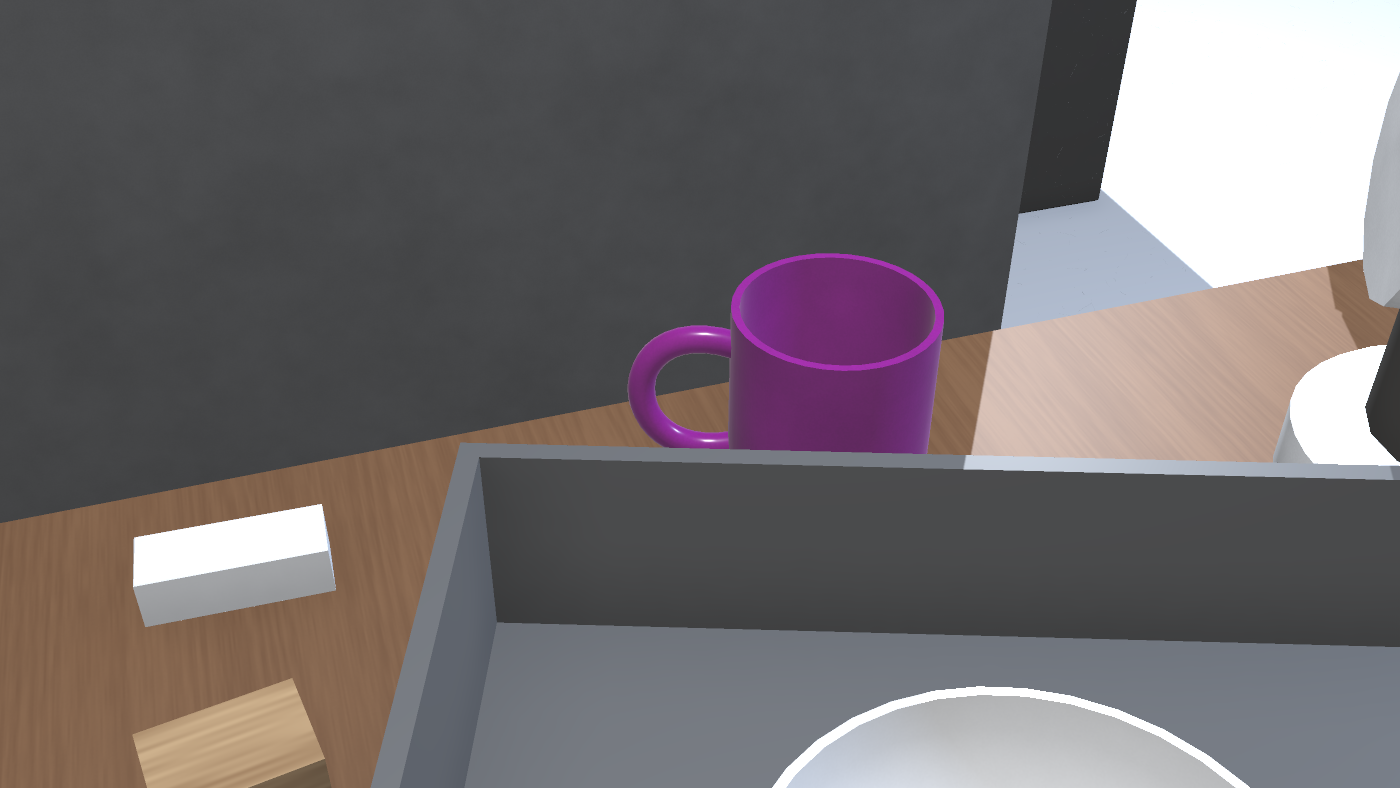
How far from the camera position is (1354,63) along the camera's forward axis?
276.7 cm

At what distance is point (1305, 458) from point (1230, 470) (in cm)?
9.5

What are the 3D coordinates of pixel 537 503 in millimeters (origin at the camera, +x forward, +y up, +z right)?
(460, -35, -51)

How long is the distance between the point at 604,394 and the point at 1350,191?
1776 mm

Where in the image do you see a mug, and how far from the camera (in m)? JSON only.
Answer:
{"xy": [815, 328], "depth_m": 0.552}

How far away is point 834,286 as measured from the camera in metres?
0.54

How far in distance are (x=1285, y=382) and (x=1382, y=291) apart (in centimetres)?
13.6

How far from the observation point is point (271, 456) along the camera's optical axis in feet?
3.17

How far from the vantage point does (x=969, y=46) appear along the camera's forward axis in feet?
3.14

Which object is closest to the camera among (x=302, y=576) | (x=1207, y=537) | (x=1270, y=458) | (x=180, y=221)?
(x=1207, y=537)

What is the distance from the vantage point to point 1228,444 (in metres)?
0.58

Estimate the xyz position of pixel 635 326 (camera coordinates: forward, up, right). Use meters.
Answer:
(1.002, 0.046, -0.044)

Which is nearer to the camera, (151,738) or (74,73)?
(151,738)

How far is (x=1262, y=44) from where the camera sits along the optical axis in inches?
111.65

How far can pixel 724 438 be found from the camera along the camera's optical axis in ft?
1.77

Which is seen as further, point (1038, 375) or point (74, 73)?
point (74, 73)

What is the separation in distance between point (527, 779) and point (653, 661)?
60mm

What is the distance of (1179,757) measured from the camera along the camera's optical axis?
1.267ft
